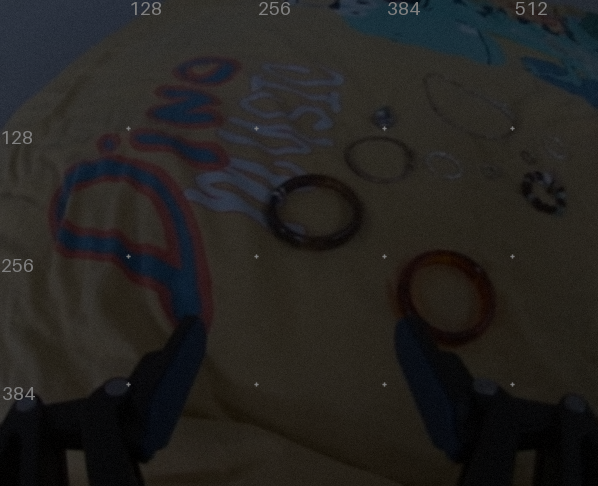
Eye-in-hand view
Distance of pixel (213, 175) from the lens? roughly 29.3 centimetres
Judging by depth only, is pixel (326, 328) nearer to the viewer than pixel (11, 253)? yes
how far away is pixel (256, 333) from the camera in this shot roughly 21.6 centimetres
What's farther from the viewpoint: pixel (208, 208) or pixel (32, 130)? pixel (32, 130)
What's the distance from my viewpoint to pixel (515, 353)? roughly 20.1 centimetres
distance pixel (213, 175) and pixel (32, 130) roughly 37.2 centimetres
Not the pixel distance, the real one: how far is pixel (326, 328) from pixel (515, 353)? roughly 14.3 centimetres
